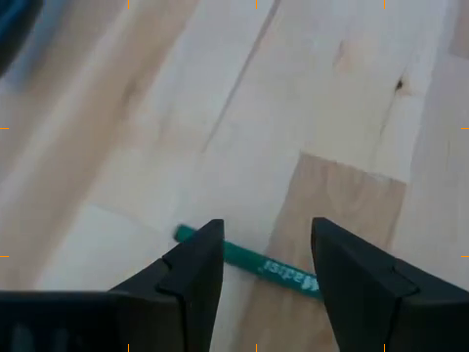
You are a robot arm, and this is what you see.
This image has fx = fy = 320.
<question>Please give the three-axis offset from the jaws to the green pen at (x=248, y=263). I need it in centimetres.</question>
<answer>Left: 1 centimeter; down: 2 centimeters; forward: 1 centimeter</answer>
